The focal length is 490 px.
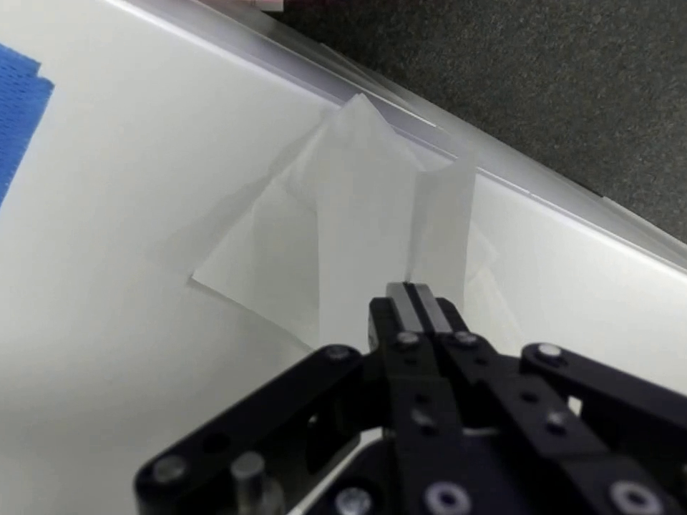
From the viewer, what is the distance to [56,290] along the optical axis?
11.56 inches

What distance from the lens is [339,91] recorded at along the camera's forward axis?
12.13 inches

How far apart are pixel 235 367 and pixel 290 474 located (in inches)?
11.56

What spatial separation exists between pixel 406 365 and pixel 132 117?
21.3cm

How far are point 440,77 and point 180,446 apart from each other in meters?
1.31

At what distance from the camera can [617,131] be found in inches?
61.15

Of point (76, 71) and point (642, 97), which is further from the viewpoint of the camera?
point (642, 97)

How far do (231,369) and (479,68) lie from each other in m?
1.16

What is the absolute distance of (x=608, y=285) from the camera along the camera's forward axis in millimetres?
480

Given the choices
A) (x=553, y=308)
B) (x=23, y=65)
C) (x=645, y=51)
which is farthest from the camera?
(x=645, y=51)

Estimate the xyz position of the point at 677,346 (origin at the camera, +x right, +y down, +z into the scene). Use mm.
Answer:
(381, 102, 589)

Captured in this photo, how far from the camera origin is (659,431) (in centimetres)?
10.2

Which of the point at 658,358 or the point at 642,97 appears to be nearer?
the point at 658,358

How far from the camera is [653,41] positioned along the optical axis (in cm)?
141.0

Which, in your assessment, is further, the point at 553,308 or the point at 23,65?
the point at 553,308

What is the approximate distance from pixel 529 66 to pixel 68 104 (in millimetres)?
1331

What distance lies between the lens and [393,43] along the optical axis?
3.846 ft

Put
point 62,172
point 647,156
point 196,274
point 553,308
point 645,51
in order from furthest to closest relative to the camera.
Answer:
point 647,156 > point 645,51 > point 553,308 > point 196,274 > point 62,172

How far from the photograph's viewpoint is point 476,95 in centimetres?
132.9

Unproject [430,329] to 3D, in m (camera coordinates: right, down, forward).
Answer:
(0.024, 0.020, 0.140)

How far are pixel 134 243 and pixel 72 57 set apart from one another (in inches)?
4.31

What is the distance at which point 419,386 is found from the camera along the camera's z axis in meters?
0.10

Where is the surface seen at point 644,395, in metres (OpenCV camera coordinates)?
(0.064, 0.029, 0.109)
